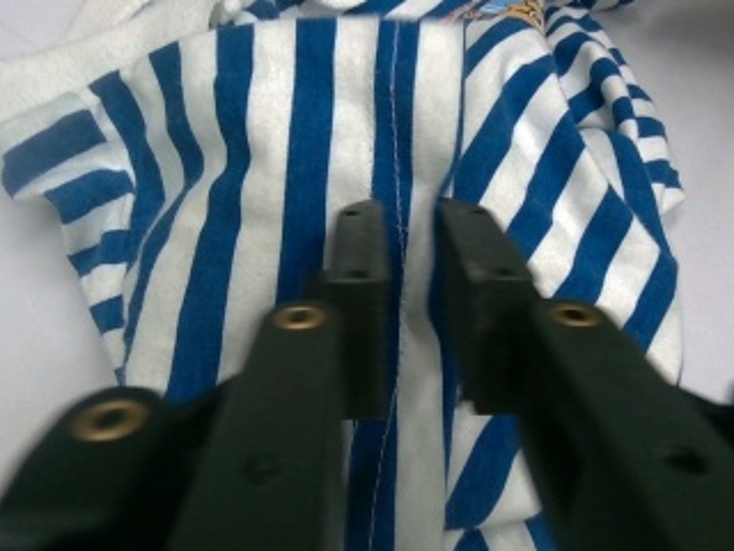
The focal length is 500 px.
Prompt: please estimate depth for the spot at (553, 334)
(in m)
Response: About 0.072 meters from the camera.

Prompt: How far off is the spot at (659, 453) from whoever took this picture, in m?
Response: It's about 0.052 meters away.

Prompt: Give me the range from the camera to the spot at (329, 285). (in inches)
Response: The depth is 3.3 inches.

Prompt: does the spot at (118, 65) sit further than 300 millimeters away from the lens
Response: No

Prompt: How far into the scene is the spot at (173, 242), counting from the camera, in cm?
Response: The camera is 12.1 centimeters from the spot at (173, 242).

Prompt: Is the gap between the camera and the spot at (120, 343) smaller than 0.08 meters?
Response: No

